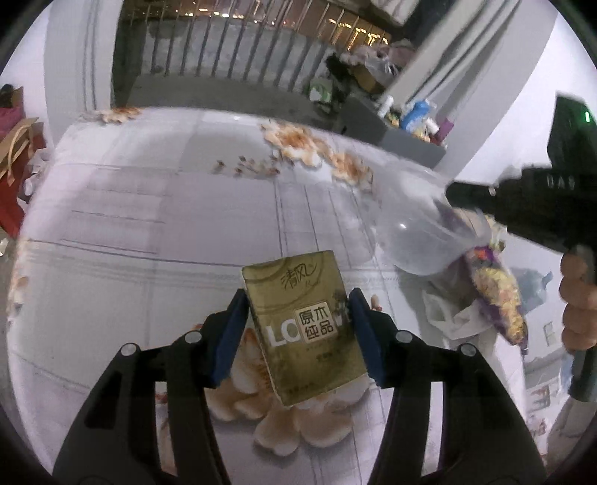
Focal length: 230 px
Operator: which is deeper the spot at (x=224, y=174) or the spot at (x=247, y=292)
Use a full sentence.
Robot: As for the spot at (x=224, y=174) and the spot at (x=247, y=292), the farther away is the spot at (x=224, y=174).
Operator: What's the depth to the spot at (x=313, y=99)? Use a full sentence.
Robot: In camera coordinates, the spot at (x=313, y=99) has a depth of 1.90 meters.
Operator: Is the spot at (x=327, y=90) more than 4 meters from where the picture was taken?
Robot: No
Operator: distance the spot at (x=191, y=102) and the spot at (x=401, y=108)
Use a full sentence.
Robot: The actual distance between the spot at (x=191, y=102) and the spot at (x=401, y=108) is close to 1.40 meters.
